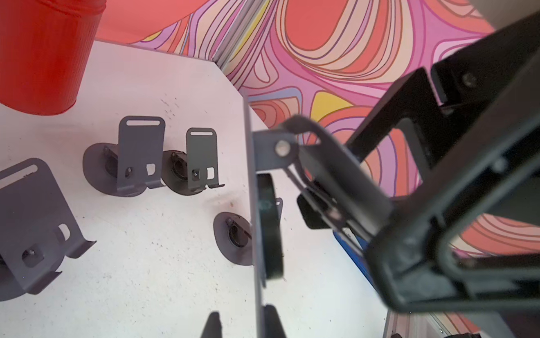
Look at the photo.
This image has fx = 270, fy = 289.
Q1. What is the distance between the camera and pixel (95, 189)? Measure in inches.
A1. Approx. 11.7 in.

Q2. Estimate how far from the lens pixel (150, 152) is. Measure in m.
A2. Approx. 0.313 m.

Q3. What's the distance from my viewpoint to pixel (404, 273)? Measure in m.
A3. Approx. 0.067 m.

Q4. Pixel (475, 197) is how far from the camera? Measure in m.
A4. Approx. 0.068 m.

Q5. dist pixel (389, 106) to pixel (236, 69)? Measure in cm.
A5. Approx. 75.6 cm.

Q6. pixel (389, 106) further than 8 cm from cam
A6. Yes.

